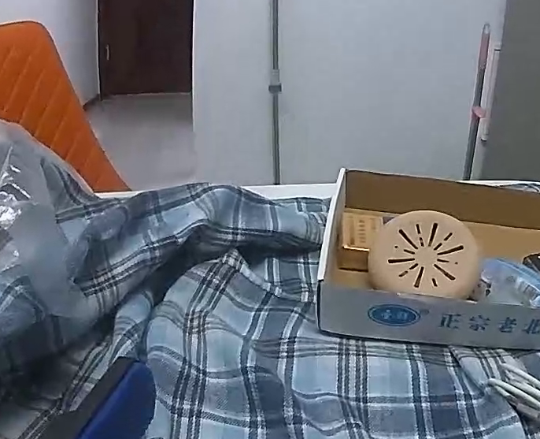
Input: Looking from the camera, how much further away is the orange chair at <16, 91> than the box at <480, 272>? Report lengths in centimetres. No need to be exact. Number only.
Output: 47
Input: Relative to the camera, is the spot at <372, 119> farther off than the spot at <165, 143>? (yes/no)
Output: No.
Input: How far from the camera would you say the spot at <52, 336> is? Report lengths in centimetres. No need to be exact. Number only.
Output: 25
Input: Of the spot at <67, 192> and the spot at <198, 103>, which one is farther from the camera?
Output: spot at <198, 103>
